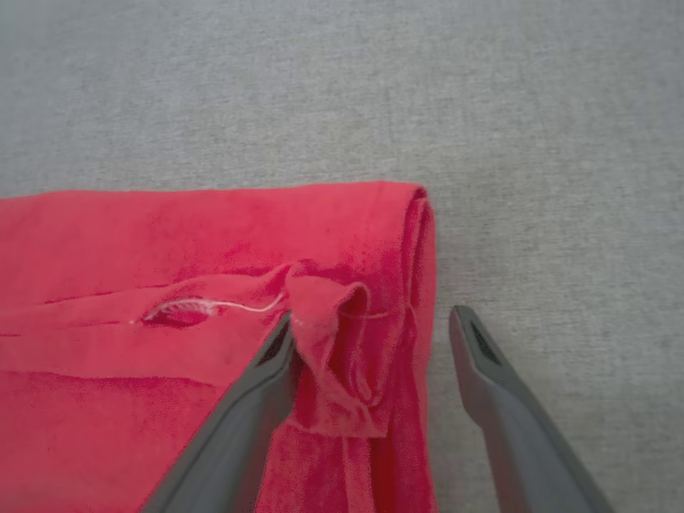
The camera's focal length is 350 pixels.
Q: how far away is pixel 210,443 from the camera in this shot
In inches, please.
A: Approx. 2.5 in.
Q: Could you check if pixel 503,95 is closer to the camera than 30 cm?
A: Yes.
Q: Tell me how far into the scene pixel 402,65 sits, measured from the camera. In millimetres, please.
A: Approx. 151 mm.
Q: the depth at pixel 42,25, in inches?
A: Approx. 8.6 in.
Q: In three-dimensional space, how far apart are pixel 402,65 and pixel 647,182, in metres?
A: Approx. 0.107 m.
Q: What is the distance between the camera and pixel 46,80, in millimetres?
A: Approx. 194 mm.
